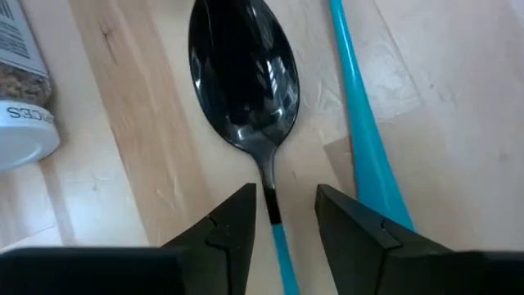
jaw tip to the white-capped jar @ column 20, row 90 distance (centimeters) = 12.2
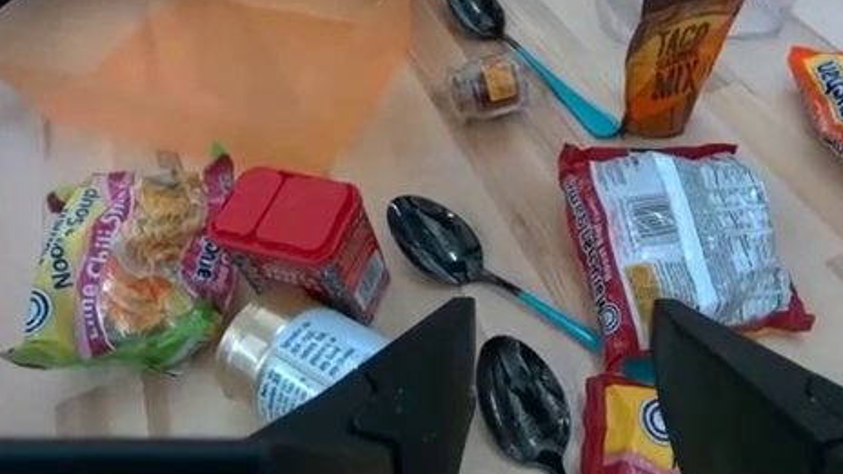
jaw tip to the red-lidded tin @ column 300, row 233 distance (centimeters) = 19.6
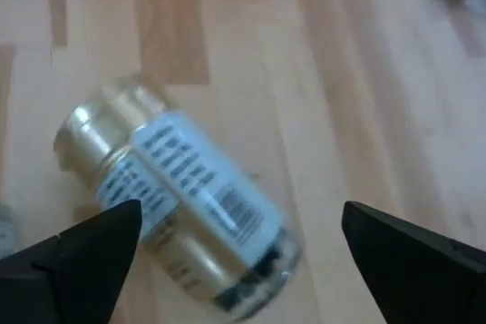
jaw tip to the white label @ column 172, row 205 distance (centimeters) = 2.9
